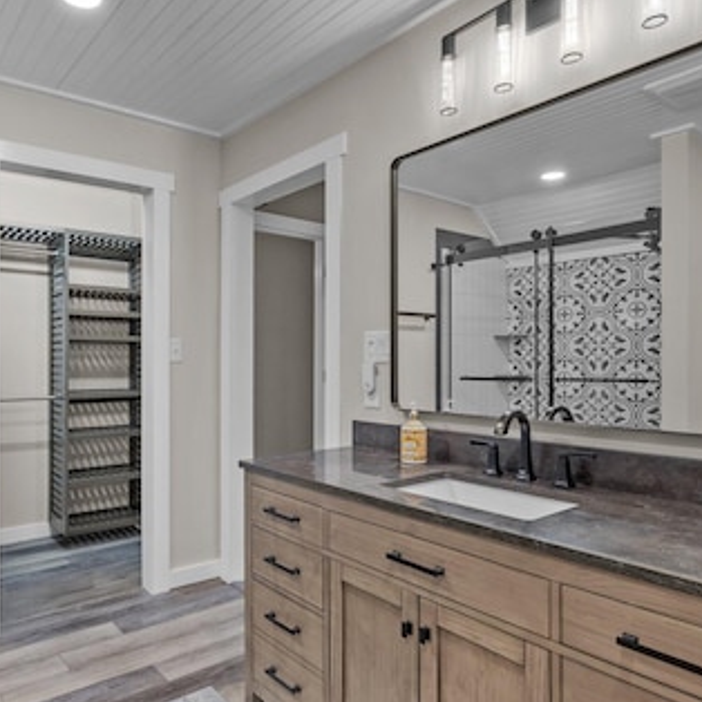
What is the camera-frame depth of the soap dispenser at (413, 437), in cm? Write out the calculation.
Opposite edges: (413, 408), (413, 465)
Real size across the view ≈ 20.5 cm
Apparent size = 465 − 408 = 57 px
Focal length ≈ 610 px
Depth = focal length × real size / apparent size = 610 × 20.5 / 57 = 219.4 cm
